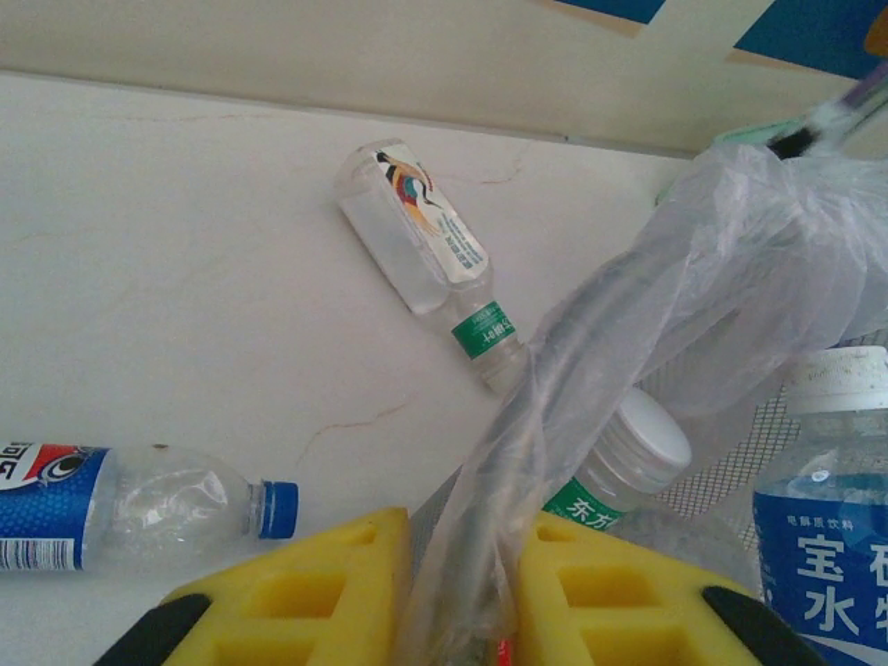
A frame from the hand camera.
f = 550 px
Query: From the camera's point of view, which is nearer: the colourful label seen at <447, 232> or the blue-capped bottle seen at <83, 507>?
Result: The blue-capped bottle
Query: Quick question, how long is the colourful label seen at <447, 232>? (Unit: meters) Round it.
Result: Approx. 0.12 meters
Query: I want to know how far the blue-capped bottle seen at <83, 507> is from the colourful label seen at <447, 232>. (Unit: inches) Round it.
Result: Approx. 11 inches
